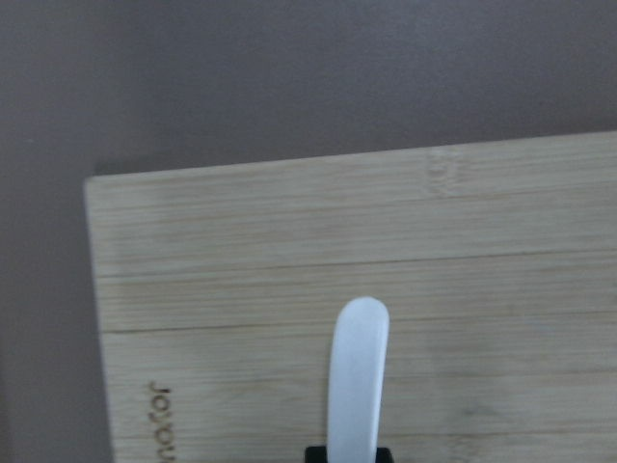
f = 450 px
Q1. Report the depth value at the point at <522, 347>. Answer in m.
A1. About 0.171 m.

Q2. How far is the point at <436, 25> from me, looking through this camera (m)?
A2. About 0.178 m.

Q3. Distance from camera to the point at <501, 342>: does it exceed 0.2 m? Answer yes or no.
A3. No.

Q4. Depth estimate for the point at <460, 338>, please. Answer in m.
A4. About 0.174 m.

Q5. Estimate depth: the point at <179, 98>. Answer in m.
A5. About 0.191 m.

Q6. what's the real distance the point at <439, 191> to the point at <179, 98>
Answer in m.
A6. About 0.115 m.

Q7. depth from camera for the point at <439, 191>
Answer in m.
A7. About 0.172 m.

